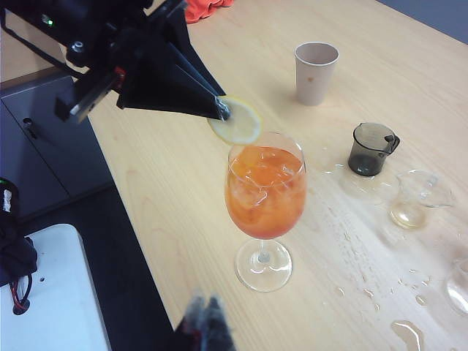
Input: Which one is deeper in the image, the lemon slice or the paper cup?
Output: The paper cup
Input: I'm curious how long the paper cup is. Use centimeters.
Output: 11.0 cm
Input: I'm curious how wide the paper cup is. Use centimeters.
Output: 6.0 cm
